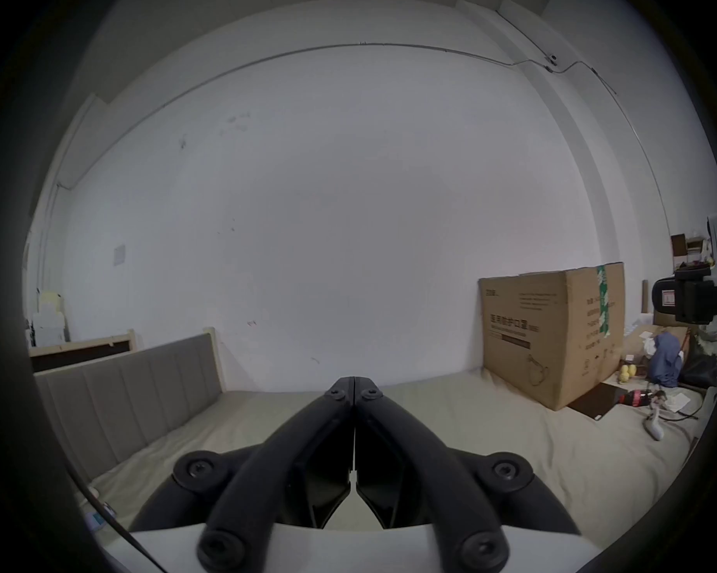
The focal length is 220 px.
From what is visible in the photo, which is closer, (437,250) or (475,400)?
(475,400)

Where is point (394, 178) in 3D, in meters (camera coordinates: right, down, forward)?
(0.205, -0.602, 1.125)

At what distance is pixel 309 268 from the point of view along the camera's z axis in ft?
3.669

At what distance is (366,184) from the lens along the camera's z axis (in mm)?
1126

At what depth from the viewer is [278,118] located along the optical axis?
1.144 m

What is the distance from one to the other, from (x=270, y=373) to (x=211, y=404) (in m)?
0.385

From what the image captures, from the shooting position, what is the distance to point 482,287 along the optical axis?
1.091 m

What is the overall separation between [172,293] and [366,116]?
5.584 ft

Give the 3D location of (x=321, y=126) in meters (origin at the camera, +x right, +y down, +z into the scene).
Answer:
(-0.231, -1.010, 1.138)

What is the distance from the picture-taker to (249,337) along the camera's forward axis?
3.637 feet

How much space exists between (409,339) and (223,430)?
0.975m

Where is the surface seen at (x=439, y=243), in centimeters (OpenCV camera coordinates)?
(43.3, -23.2, 111.8)

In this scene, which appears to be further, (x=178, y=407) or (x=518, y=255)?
(x=518, y=255)

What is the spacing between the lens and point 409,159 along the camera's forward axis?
3.693ft

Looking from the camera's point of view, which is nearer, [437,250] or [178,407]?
[178,407]

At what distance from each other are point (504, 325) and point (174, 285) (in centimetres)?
191.1

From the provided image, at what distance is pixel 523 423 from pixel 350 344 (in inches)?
33.93

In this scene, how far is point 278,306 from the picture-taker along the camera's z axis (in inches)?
43.87

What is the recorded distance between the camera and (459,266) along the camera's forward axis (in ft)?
3.663

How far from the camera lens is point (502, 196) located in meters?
1.113

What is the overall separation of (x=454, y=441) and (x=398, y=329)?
636 millimetres
